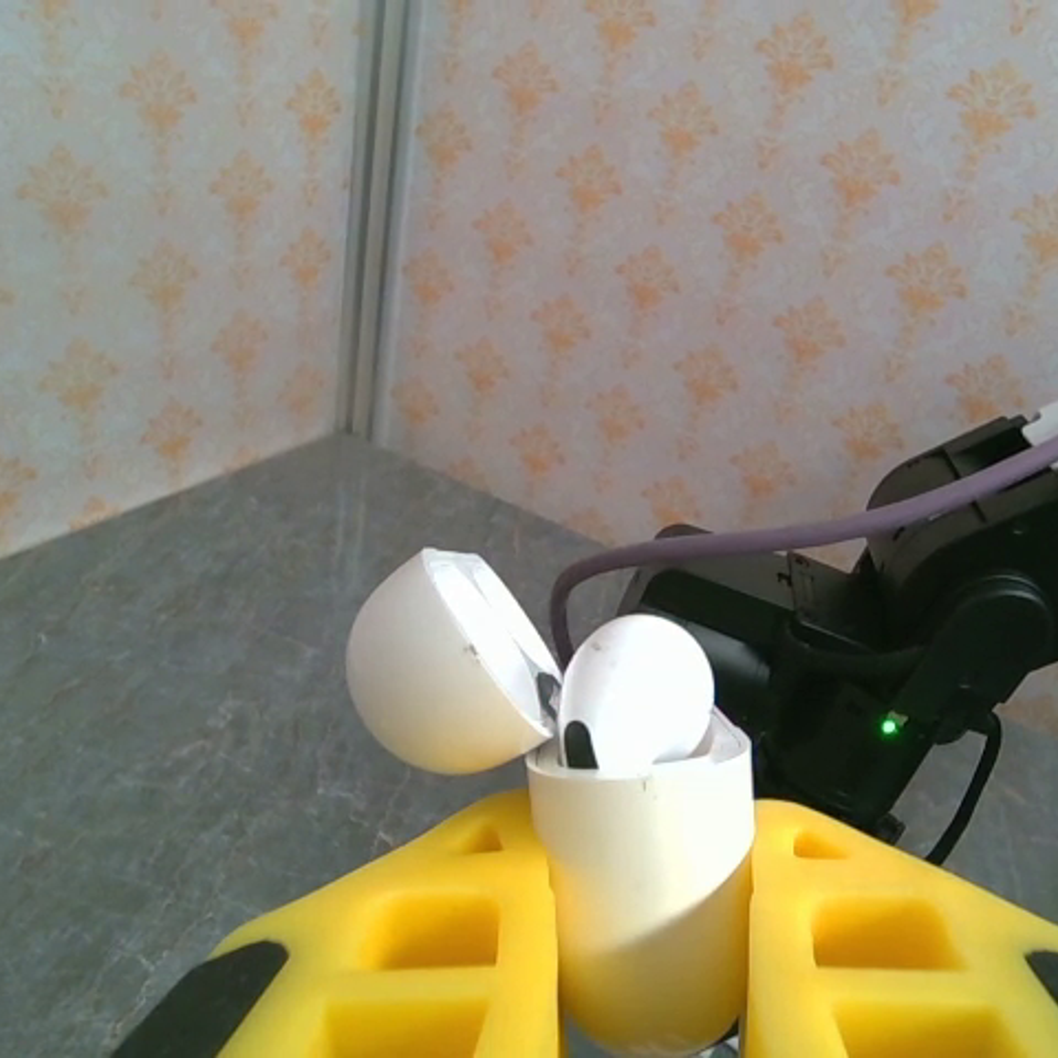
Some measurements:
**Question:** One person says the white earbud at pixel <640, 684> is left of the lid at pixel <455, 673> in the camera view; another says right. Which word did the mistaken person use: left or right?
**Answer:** Left

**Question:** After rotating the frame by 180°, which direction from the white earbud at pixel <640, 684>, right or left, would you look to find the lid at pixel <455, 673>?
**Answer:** Right

